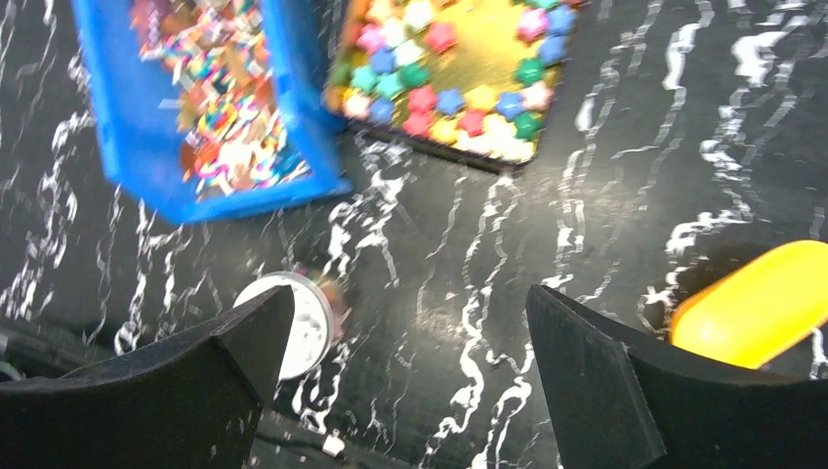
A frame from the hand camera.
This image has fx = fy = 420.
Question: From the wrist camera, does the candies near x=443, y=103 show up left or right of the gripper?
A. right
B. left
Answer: A

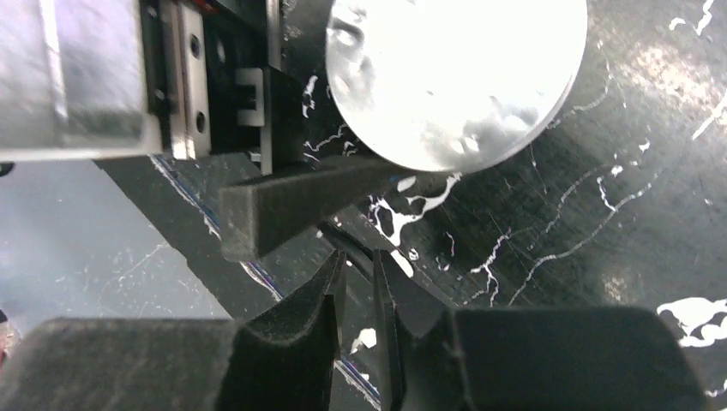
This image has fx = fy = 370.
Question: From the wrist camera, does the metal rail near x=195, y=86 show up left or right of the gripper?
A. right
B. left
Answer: B

